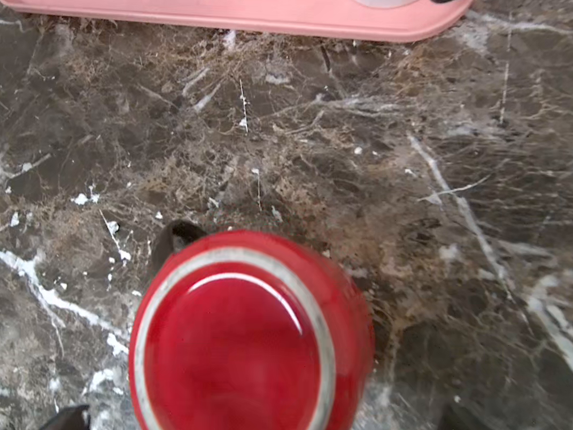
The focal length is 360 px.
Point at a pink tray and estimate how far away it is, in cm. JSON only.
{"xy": [249, 16], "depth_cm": 23.6}
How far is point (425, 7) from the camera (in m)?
0.199
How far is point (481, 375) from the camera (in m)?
0.165
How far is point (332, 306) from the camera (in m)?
0.112
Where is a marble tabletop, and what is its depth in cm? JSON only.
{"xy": [304, 124], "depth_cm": 21.3}
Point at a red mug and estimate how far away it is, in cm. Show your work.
Pixel: (237, 369)
Edges: (132, 328), (357, 408)
Size in the image = √((357 − 132)² + (408 − 328)²) = 239 px
Real size ≈ 7.7 cm
Depth = focal length × real size ÷ size in the image = 360 × 7.7 ÷ 239 = 11.6 cm
